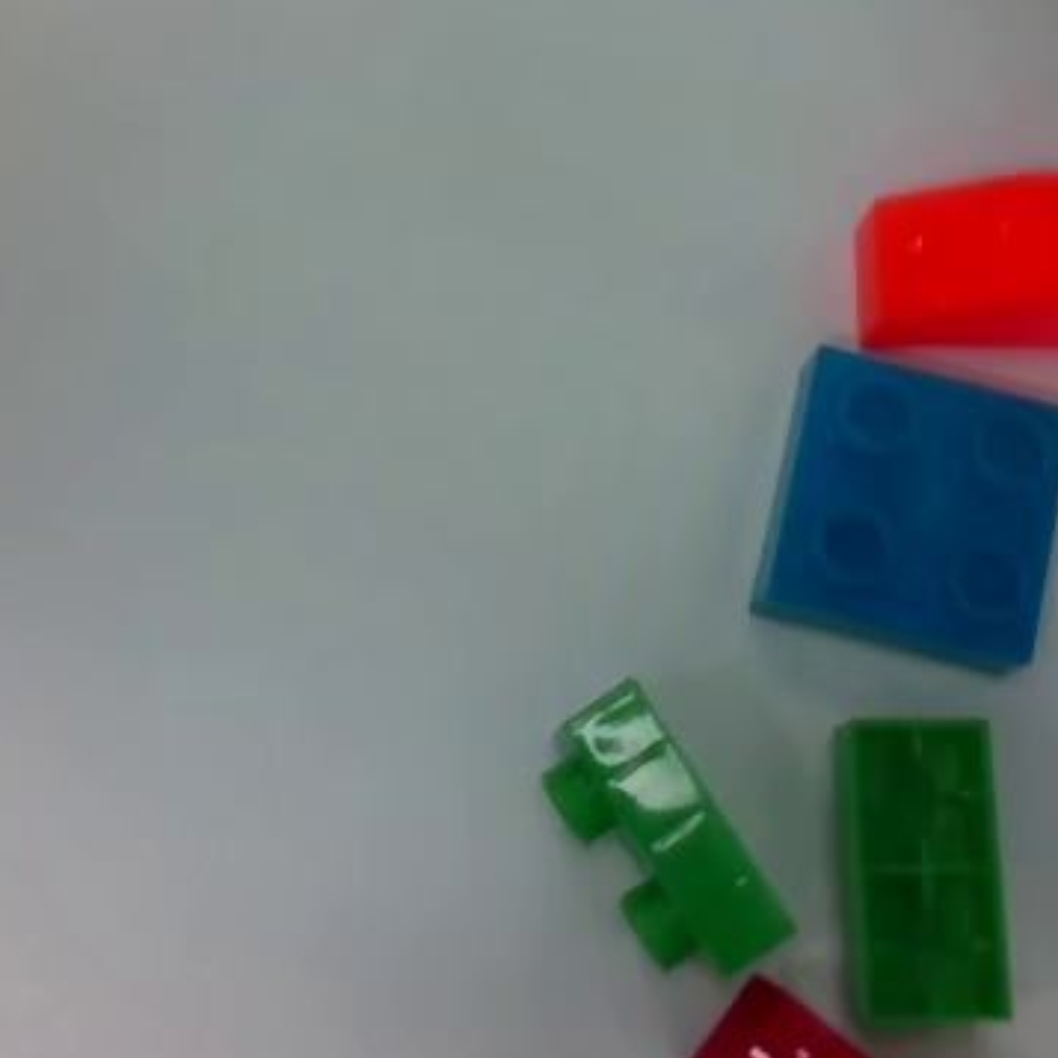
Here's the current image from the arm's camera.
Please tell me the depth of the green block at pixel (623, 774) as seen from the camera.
The green block at pixel (623, 774) sits about 19.4 cm away.

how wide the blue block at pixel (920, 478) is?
3.1 cm

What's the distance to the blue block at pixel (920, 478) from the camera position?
Roughly 20.5 cm.

